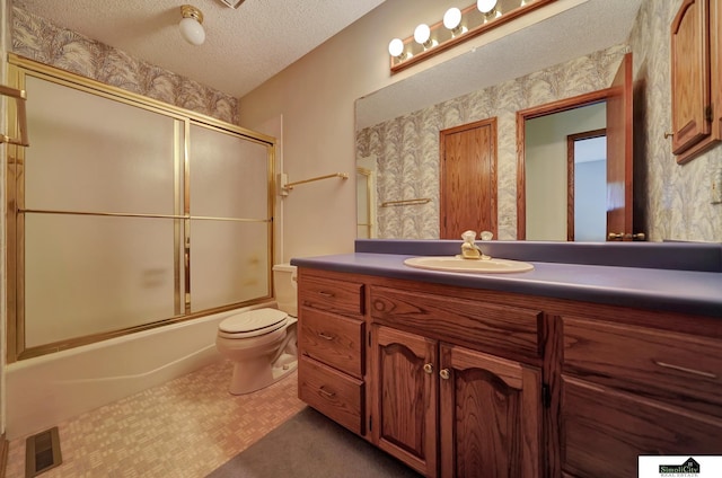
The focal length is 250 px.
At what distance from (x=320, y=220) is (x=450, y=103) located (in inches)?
45.0

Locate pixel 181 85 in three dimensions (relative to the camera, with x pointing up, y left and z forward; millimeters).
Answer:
(1330, 1554, 2164)

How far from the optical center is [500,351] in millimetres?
697

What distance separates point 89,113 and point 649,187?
280cm

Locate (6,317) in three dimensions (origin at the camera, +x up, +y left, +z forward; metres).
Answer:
(-0.37, 1.70, 1.20)

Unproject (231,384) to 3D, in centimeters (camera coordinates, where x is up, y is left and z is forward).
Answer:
(-87, 77, 149)

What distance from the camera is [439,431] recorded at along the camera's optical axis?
0.81 m

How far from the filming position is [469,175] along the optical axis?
4.07 ft

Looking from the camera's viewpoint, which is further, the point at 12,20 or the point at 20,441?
the point at 12,20

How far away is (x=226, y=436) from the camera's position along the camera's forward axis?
114 centimetres

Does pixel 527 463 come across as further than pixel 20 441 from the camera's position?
No

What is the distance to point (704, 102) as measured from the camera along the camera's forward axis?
26.1 inches

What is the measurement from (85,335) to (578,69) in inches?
110

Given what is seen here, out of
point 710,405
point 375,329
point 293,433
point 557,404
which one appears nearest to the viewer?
point 710,405

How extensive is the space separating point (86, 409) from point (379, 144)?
2155mm

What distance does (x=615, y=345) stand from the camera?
552 mm

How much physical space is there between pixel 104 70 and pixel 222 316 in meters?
1.98

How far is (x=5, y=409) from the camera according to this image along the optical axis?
1.12 metres

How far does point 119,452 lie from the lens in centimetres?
106

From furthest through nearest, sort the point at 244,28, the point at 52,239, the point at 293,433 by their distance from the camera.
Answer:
1. the point at 244,28
2. the point at 52,239
3. the point at 293,433

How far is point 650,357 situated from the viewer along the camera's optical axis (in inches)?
20.4

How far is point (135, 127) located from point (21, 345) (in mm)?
1355

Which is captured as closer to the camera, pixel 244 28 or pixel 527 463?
pixel 527 463
